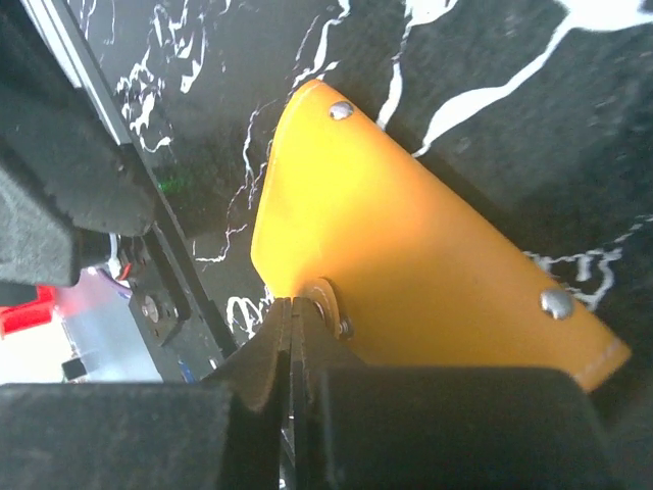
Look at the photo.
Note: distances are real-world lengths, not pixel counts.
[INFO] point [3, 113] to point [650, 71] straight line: 149 mm
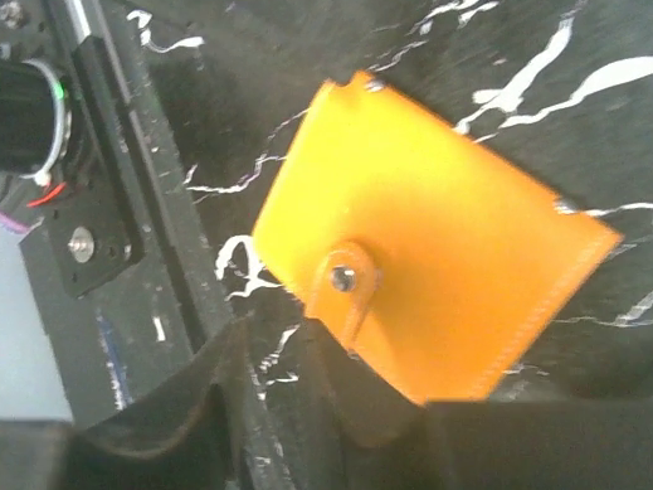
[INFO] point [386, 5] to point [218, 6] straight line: 111 mm
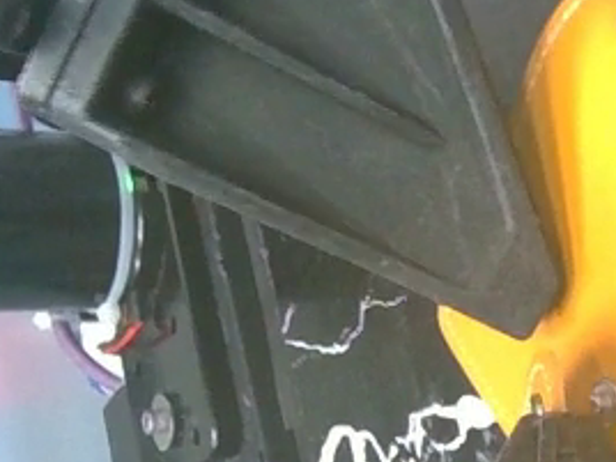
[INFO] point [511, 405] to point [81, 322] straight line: 324 mm
